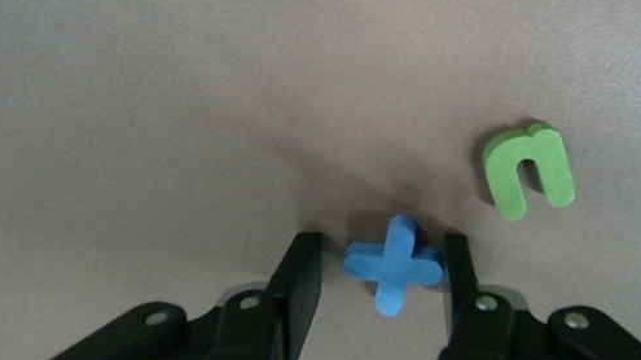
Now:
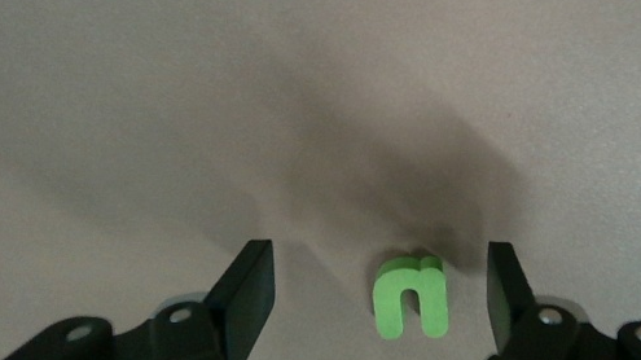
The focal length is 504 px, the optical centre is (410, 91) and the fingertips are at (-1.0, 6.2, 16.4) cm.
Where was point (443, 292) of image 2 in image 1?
[562, 153]
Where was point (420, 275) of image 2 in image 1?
[533, 141]
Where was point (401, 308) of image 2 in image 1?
[519, 182]
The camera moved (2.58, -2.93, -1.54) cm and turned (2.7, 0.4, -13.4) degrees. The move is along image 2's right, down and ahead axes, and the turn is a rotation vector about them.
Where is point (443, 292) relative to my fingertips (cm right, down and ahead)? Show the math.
In image 1: (562, 153)
Lens distortion: small
Without the rotation = (562, 153) rotated by (-2.7, -0.4, 13.4) degrees = (538, 210)
Disparity in x = 538 − 443 = 95 px
Pixels from centre = 538 − 410 = 128 px
Depth = (focal length × move right − pixels from centre × move ahead) ÷ disparity = (504 × 2.58 − 128 × (-1.54)) ÷ 95 = (1300.32 − (-197.12)) ÷ 95 = 1497.44 ÷ 95 = 15.8 cm
Right of the camera = (x − centre x) × depth ÷ focal length = (443 − 410) × 15.8 ÷ 504 = 1.0 cm
Down from the camera = (y − centre y) × depth ÷ focal length = (292 − 91) × 15.8 ÷ 504 = 6.3 cm
Offset = (right, down, depth) − fingertips = (1.0, 6.3, 15.8) − (-1.0, 6.2, 16.4) = (2.0, 0.1, -0.6) cm
Between the fingers? maybe
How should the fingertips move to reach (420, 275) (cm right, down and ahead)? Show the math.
In image 1: (533, 141)
Lens distortion: small
Without the rotation = (533, 141) rotated by (-2.7, -0.4, 13.4) degrees = (512, 192)
Disparity in x = 512 − 420 = 92 px
Pixels from centre = 512 − 410 = 102 px
Depth = (focal length × move right − pixels from centre × move ahead) ÷ disparity = (504 × 2.58 − 102 × (-1.54)) ÷ 92 = (1300.32 − (-157.08)) ÷ 92 = 1457.4 ÷ 92 = 15.8 cm
Right of the camera = (x − centre x) × depth ÷ focal length = (420 − 410) × 15.8 ÷ 504 = 0.3 cm
Down from the camera = (y − centre y) × depth ÷ focal length = (275 − 91) × 15.8 ÷ 504 = 5.8 cm
Offset = (right, down, depth) − fingertips = (0.3, 5.8, 15.8) − (-1.0, 6.2, 16.4) = (1.3, -0.4, -0.6) cm
Between the fingers? yes
